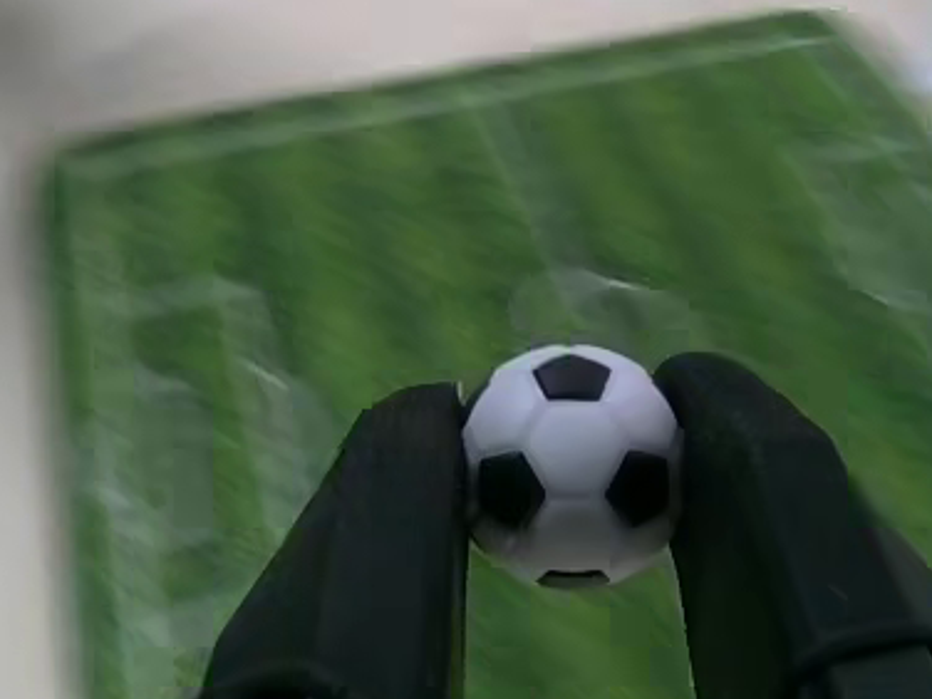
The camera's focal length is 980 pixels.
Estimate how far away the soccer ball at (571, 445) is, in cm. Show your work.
Physical span: about 2.2 cm
Edge pixels: (571, 348), (571, 588)
Apparent span = 588 - 348 = 240 px
Depth = focal length * physical span / apparent span = 980 * 2.2 / 240 = 9.0 cm
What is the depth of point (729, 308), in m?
0.24
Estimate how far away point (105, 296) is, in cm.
22.3
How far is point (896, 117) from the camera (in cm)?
28.5
